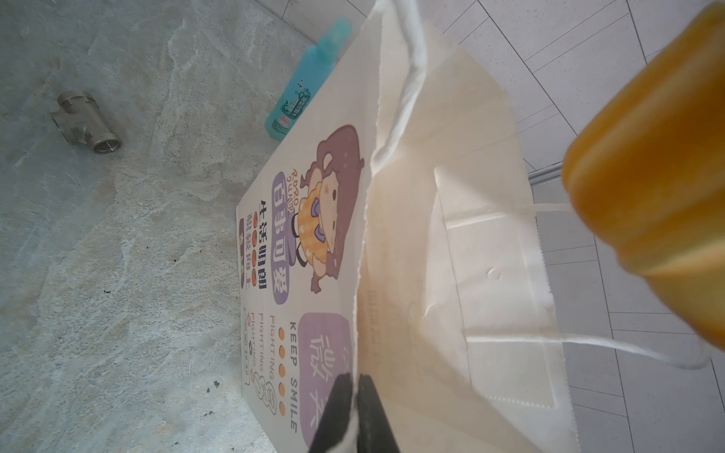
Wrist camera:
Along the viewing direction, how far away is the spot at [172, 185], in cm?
27.8
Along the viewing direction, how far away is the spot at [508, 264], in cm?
19.2
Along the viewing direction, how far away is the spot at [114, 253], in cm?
24.1
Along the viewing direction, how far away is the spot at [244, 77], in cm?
35.1
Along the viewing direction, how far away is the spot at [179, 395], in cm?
25.1
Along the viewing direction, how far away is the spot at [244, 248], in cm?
27.3
